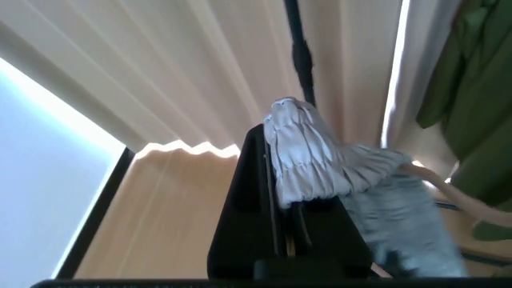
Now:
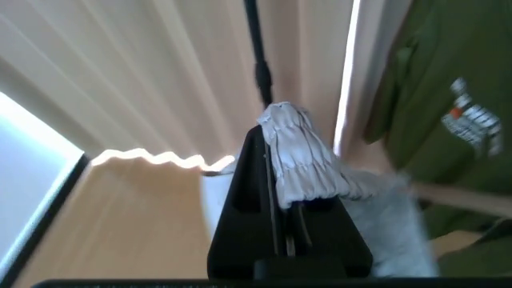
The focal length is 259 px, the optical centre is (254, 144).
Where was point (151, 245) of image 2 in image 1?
[194, 234]
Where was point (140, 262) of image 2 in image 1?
[184, 251]
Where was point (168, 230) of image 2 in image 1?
[209, 220]
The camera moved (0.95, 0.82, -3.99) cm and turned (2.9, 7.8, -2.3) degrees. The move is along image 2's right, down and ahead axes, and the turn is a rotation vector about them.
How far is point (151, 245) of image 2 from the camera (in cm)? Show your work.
Same point in image 1: (194, 234)
Lens distortion: small
With the camera's turn undone = (194, 234) rotated by (-2.9, -7.8, 2.3) degrees = (150, 250)
Shift in y = 250 − 245 = 5 px, too small to triangulate
Depth by eye ≈ 125.1 cm
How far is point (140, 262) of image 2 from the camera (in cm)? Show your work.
Same point in image 1: (184, 251)
Lens distortion: small
With the camera's turn undone = (184, 251) rotated by (-2.9, -7.8, 2.3) degrees = (137, 269)
Shift in y = 269 − 262 = 7 px, too small to triangulate
Depth by eye ≈ 121.9 cm
